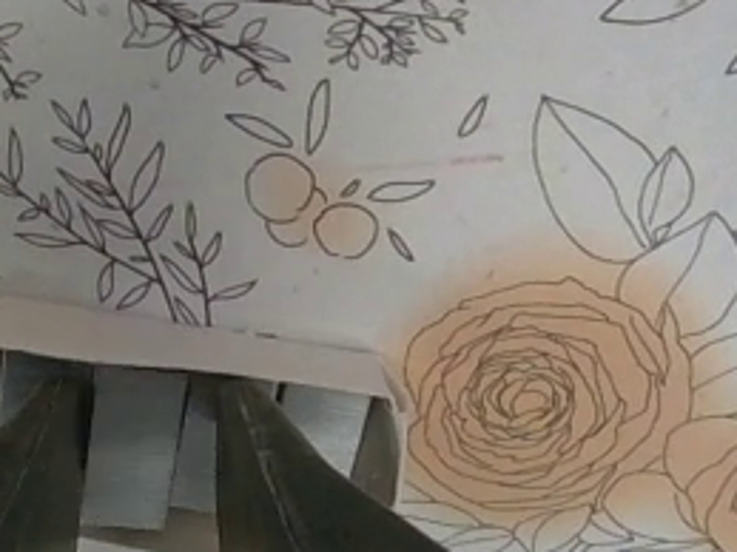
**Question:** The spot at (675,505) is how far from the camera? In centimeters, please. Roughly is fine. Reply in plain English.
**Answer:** The spot at (675,505) lies at roughly 17 centimeters from the camera.

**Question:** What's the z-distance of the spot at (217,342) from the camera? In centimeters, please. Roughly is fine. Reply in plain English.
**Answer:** In this image, the depth of the spot at (217,342) is roughly 15 centimeters.

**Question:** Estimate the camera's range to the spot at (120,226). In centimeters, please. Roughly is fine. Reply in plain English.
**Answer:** The spot at (120,226) appears at a camera distance of 14 centimeters.

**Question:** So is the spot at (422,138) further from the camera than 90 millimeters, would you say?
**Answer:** Yep.

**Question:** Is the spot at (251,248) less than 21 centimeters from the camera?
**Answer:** Yep.

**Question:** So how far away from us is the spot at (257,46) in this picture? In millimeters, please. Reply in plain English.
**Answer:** The camera is separated from the spot at (257,46) by 135 millimeters.

